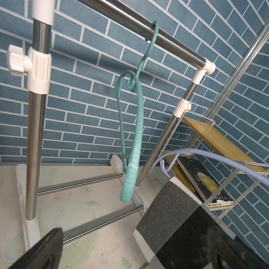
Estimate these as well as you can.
(1) Which side of the fingers is the checked scarf at (176,216) on, and how far over in millimetres? A rough figure will do. Answer in JSON. Use signs: + is right.
Solution: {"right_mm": 87}
(2) What is the remaining forward travel for the fingers to reach the checked scarf at (176,216) in millimetres? A rough figure will do. Answer in JSON.
Solution: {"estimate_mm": 157}
